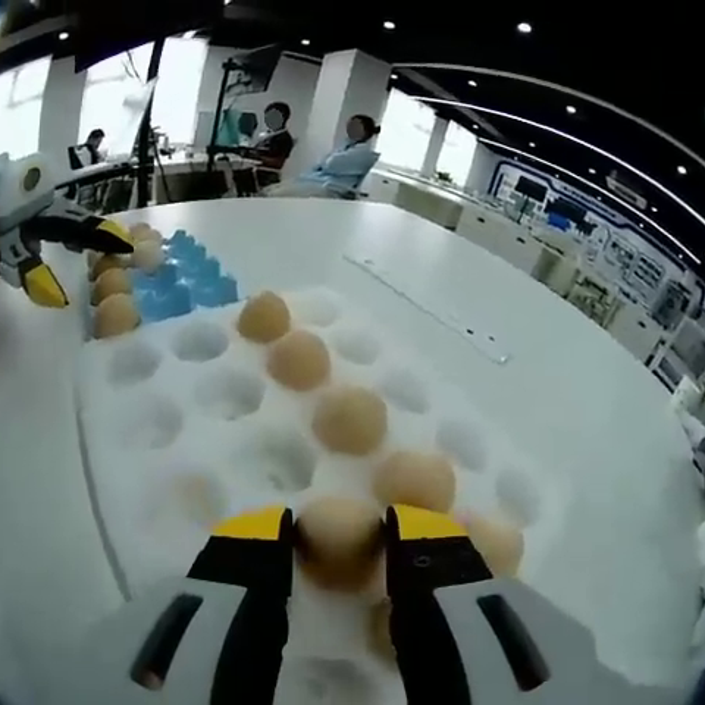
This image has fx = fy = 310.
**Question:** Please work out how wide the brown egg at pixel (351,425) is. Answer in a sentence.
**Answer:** I'd say 0.041 m.

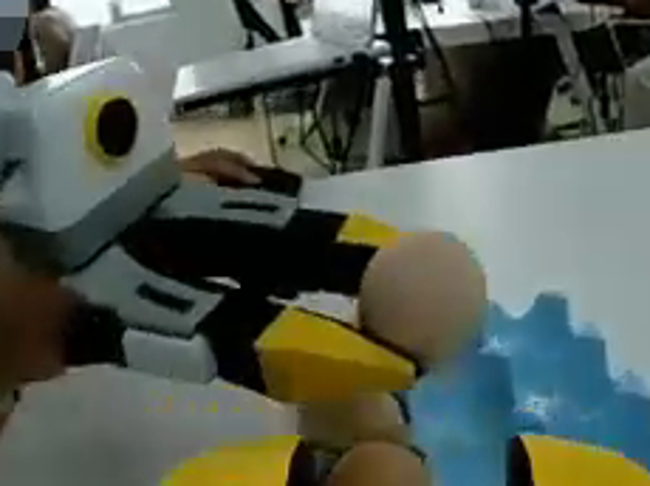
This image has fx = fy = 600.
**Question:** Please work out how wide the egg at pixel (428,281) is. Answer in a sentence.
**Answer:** I'd say 0.041 m.

